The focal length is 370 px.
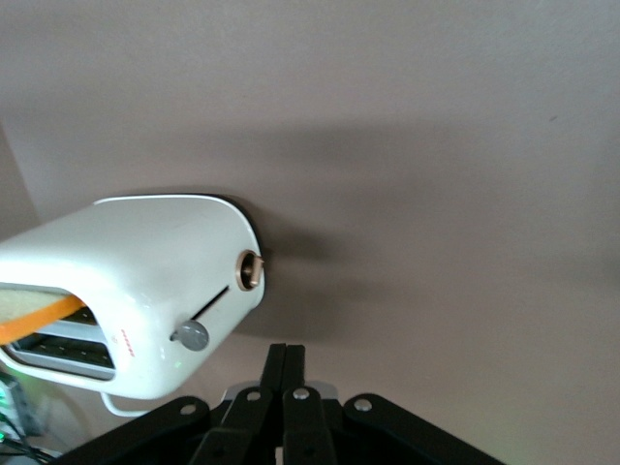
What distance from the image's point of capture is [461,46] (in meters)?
0.262

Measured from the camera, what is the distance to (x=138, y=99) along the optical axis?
0.367 meters

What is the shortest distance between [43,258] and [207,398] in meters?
0.330

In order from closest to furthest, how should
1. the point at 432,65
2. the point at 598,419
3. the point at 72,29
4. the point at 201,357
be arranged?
the point at 432,65, the point at 201,357, the point at 598,419, the point at 72,29

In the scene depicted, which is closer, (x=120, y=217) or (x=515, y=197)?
(x=515, y=197)

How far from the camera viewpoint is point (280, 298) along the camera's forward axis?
0.404 meters

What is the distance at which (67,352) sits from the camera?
0.329 metres

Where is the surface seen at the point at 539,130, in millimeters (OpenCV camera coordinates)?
(161, -74, 265)

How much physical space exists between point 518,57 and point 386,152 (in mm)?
111

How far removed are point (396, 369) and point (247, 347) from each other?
17.8cm

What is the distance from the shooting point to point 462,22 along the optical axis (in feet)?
0.841

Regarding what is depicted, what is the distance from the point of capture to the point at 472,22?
255mm

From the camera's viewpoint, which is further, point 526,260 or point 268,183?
point 268,183

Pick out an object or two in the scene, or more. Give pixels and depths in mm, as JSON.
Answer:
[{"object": "brass-rimmed dial", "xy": [252, 267], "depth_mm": 354}, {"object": "button", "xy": [194, 334], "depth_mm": 261}, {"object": "toaster", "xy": [146, 281], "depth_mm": 257}]

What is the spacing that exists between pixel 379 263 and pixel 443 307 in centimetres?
7.1

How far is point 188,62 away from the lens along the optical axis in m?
0.335

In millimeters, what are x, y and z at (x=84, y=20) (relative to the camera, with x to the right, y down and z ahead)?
(-220, -204, 355)

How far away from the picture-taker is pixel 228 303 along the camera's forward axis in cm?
32.6
